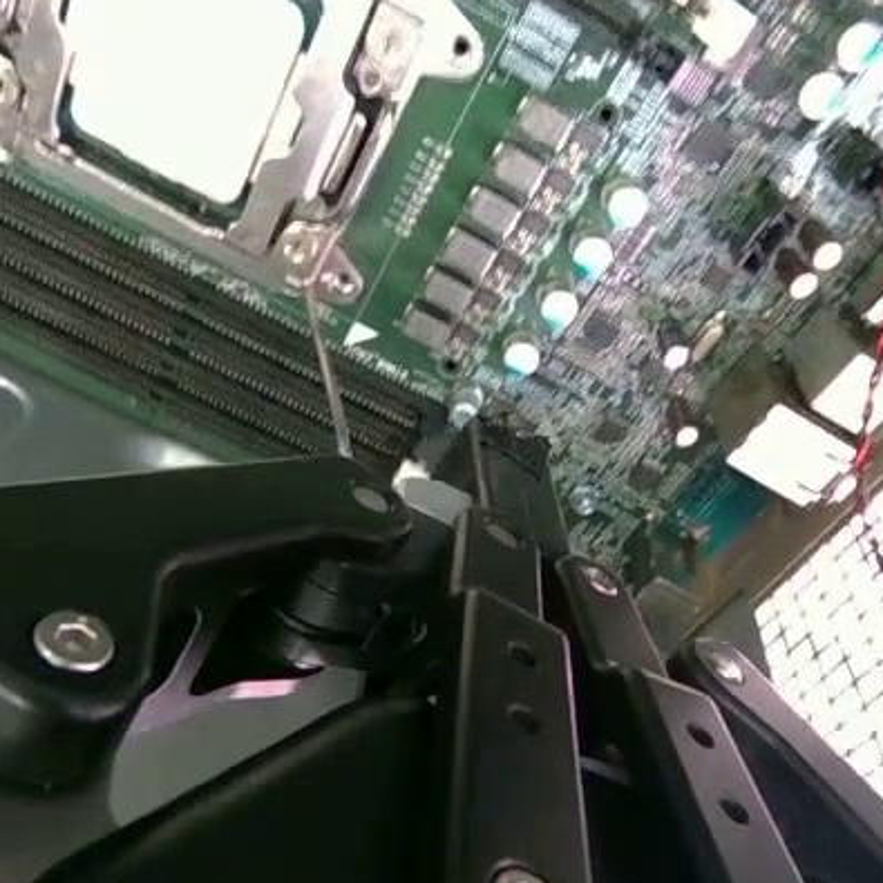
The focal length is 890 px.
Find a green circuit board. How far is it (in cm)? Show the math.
Pixel: (698, 133)
Opposite edges: (483, 69), (846, 298)
Size in the image = √((846 - 483)² + (298 - 69)²) = 429 px
Actual size ≈ 9.4 cm
Depth = focal length · actual size / size in the image = 890 · 9.4 / 429 = 19.5 cm
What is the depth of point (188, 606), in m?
0.093
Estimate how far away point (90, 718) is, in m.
0.068
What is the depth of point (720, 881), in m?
0.073
